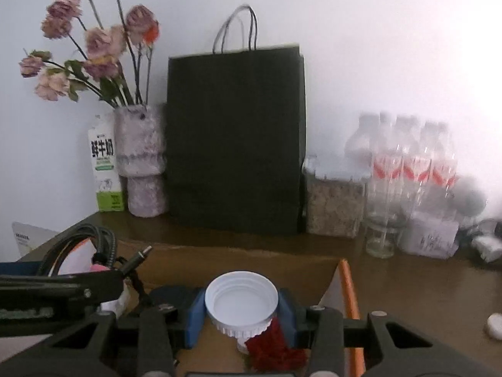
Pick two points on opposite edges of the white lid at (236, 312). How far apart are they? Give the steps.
True span ≈ 3.3 cm
Opposite edges: (230, 336), (249, 271)
Span in pixels = √((249 - 230)² + (336 - 271)²) = 68 px
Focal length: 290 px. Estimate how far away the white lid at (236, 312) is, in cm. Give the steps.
Depth = focal length · true span / span in pixels = 290 · 3.3 / 68 = 14.1 cm
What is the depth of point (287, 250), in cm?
46.4
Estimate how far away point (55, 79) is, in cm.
41.7
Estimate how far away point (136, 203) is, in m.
0.60
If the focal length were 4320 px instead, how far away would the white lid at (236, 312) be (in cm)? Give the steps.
Depth = focal length · true span / span in pixels = 4320 · 3.3 / 68 = 209.6 cm
